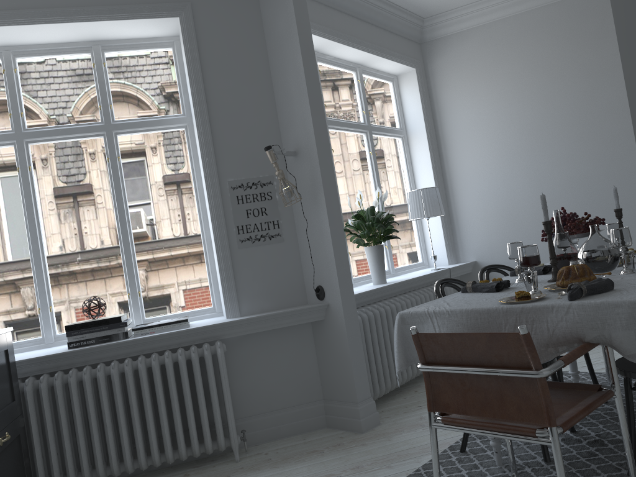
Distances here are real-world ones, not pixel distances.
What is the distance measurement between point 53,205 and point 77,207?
15 centimetres

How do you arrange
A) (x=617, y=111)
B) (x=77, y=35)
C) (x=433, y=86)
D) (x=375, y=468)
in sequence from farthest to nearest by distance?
(x=433, y=86)
(x=617, y=111)
(x=77, y=35)
(x=375, y=468)

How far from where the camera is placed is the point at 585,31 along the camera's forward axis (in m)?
5.13

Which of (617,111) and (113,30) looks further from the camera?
(617,111)

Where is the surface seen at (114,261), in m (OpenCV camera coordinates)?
(-1.41, 0.16, 3.80)

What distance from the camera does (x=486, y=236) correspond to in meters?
5.57

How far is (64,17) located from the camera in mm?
3499

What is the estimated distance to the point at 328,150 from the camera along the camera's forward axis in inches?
142

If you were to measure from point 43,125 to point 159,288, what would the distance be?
1.36 m

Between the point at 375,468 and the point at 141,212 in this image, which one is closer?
the point at 375,468

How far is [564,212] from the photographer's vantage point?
3426mm

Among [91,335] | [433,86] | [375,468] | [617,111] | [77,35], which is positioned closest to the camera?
[375,468]

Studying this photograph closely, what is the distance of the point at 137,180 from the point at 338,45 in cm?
204

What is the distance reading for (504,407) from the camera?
1.87 meters

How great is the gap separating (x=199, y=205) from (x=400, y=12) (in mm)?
2840

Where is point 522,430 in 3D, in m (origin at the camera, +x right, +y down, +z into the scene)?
(0.67, 0.63, 1.80)

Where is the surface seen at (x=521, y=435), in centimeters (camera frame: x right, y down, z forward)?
(67, 65, 182)

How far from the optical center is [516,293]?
2254mm

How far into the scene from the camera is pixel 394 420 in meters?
3.63

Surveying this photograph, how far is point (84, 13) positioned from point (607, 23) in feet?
14.6

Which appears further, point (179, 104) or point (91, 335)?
point (179, 104)

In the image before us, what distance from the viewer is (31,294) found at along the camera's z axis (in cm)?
367

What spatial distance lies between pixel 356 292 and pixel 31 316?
7.29 feet
